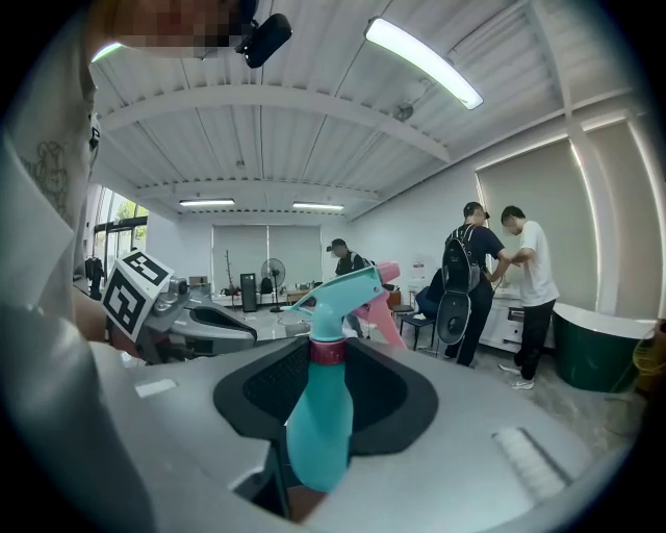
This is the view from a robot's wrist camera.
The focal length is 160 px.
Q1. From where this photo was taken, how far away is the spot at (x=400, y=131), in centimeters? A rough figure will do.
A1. 142

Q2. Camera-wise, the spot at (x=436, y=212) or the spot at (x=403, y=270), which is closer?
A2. spot at (x=436, y=212)

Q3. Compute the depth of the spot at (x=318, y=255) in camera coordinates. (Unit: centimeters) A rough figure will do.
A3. 512

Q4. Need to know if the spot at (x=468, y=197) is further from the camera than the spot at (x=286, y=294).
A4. No

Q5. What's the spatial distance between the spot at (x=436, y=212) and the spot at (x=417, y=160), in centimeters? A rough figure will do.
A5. 94

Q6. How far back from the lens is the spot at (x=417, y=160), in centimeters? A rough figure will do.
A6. 217

